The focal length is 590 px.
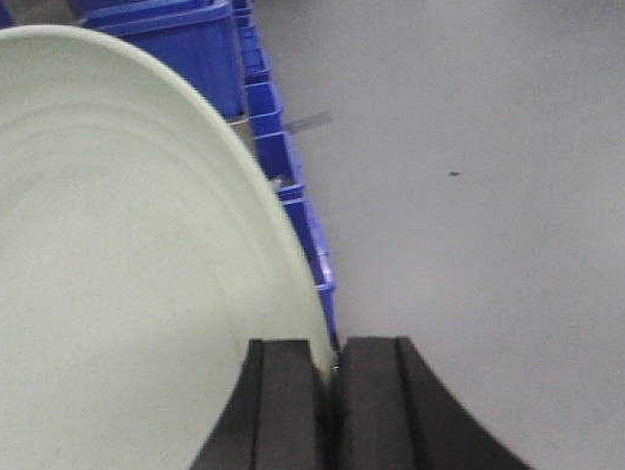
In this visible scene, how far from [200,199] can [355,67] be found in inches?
98.42

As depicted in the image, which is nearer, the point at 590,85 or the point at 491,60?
the point at 590,85

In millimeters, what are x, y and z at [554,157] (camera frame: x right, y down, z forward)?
(710, -227, 1717)

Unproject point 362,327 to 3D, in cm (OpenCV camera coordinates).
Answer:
(11.8, 22.1, 141.1)

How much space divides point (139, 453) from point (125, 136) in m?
0.094

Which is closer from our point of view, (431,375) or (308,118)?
(431,375)

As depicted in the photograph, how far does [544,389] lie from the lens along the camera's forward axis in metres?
1.182

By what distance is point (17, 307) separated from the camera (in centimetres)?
19.2

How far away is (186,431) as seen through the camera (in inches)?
6.86

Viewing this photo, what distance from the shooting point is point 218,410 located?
0.555 ft

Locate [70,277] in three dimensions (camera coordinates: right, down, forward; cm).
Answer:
(-7.4, 1.3, 18.6)

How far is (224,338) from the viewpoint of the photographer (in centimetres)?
16.1

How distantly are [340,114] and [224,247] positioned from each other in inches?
84.07

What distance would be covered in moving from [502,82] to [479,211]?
738 millimetres

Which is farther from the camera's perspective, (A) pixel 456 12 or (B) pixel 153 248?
(A) pixel 456 12

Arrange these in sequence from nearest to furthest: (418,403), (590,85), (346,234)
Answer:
(418,403) < (346,234) < (590,85)

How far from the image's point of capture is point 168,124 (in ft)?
0.529

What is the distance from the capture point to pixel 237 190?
0.493ft

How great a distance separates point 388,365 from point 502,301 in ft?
4.390

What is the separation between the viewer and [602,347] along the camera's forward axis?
1.217 metres

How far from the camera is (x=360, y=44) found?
2.748 metres

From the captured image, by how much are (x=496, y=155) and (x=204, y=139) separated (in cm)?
174.8

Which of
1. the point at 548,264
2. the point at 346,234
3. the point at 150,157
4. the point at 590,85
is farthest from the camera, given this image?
the point at 590,85
